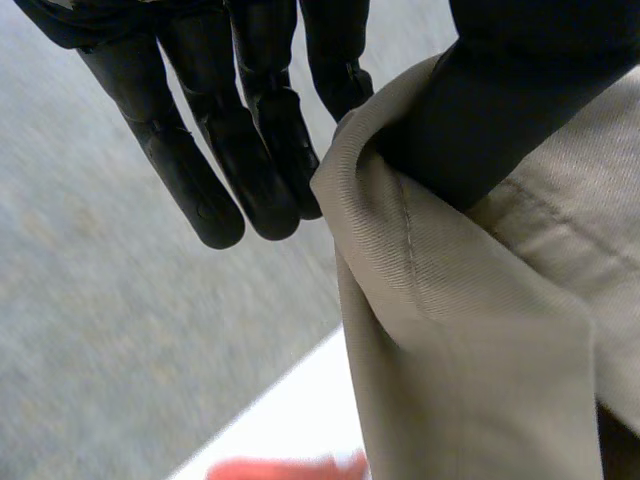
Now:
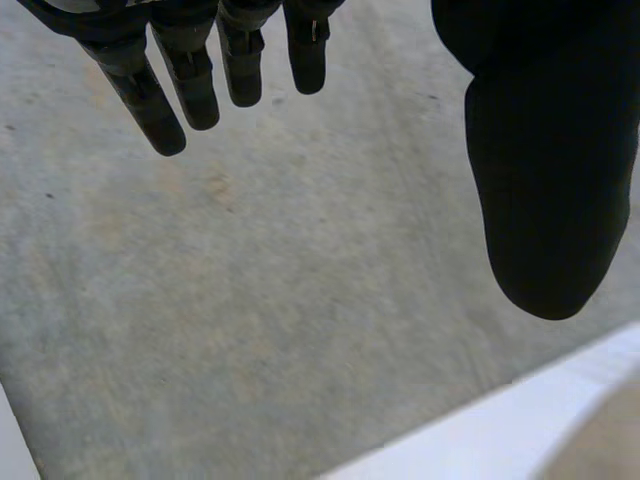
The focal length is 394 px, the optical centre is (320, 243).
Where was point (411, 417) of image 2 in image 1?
[296, 352]
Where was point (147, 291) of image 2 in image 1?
[49, 324]
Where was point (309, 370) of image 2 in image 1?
[209, 343]
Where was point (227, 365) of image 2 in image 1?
[140, 360]
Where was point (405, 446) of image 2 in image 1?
[295, 374]
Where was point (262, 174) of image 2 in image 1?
[123, 200]
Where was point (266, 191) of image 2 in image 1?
[131, 214]
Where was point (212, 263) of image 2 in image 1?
[101, 285]
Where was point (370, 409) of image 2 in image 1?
[264, 356]
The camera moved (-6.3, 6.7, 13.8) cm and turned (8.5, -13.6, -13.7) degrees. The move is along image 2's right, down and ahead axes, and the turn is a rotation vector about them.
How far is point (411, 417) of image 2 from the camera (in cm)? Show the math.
Same point in image 1: (296, 352)
Lens distortion: small
With the camera's turn undone = (296, 352) rotated by (-8.5, 13.6, 13.7) degrees = (357, 421)
Disparity in x = 357 - 411 = -54 px
Pixels from centre = 357 - 320 = 37 px
Depth = (focal length × move right - pixels from centre × move ahead) / disparity = (394 × (-6.3) - 37 × 13.8) / (-54) = (-2482.2 - 510.6) / (-54) = -2992.8 / (-54) = 55.4 cm
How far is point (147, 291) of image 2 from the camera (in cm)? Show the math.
Same point in image 1: (49, 324)
Lens distortion: small
With the camera's turn undone = (49, 324) rotated by (-8.5, 13.6, 13.7) degrees = (147, 322)
Disparity in y = 322 - 291 = 31 px
Pixels from centre = 322 - 243 = 79 px
Depth = (focal length × move down - pixels from centre × move ahead) / disparity = (394 × 6.7 - 79 × 13.8) / 31 = (2639.8 - 1090.2) / 31 = 1549.6 / 31 = 50.0 cm
